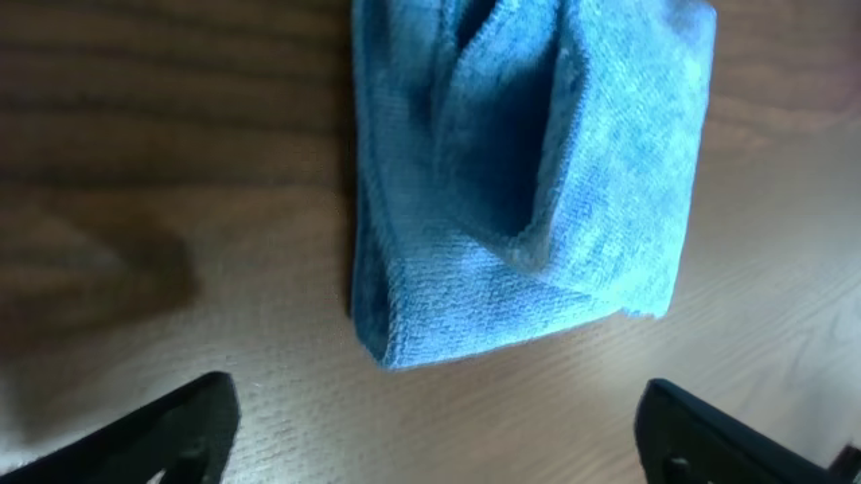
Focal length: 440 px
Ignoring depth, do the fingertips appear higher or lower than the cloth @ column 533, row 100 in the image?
lower
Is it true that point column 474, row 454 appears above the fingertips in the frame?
no
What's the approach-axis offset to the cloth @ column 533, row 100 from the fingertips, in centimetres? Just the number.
5.4
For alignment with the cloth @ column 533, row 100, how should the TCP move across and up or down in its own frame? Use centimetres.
2.8 right and 5.4 up
